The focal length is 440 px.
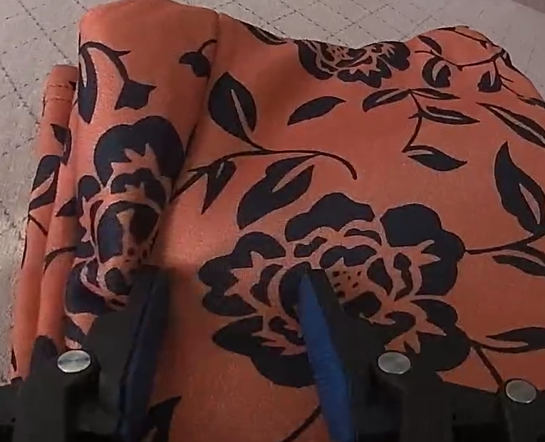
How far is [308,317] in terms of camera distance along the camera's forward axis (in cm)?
10.5

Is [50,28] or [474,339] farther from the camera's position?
[50,28]

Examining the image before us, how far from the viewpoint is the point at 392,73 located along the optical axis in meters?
0.179

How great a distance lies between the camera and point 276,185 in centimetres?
13.5

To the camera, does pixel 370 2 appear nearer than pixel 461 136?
No

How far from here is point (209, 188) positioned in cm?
13.0

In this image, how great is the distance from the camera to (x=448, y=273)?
123 millimetres

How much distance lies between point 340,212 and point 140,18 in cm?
10.0

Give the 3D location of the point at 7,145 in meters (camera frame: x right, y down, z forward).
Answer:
(-0.119, -0.031, 0.168)

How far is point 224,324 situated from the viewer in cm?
10.9

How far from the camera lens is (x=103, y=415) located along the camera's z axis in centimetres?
6.8

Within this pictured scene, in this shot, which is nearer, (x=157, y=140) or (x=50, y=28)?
(x=157, y=140)

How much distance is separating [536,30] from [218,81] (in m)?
0.503

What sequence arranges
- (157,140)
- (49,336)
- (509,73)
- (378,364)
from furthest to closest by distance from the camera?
(509,73), (157,140), (49,336), (378,364)

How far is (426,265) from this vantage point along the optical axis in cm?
12.4

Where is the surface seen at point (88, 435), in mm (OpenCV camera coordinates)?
(-30, 38, 64)

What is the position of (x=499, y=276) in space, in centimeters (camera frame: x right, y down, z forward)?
(7.2, 1.9, 12.4)

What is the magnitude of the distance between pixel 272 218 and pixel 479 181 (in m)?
0.077

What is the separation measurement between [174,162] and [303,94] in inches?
2.56

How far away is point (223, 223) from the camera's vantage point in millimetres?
125

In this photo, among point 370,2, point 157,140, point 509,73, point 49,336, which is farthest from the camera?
point 370,2

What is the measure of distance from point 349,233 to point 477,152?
0.219 ft

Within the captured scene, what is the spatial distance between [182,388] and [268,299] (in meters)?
0.032
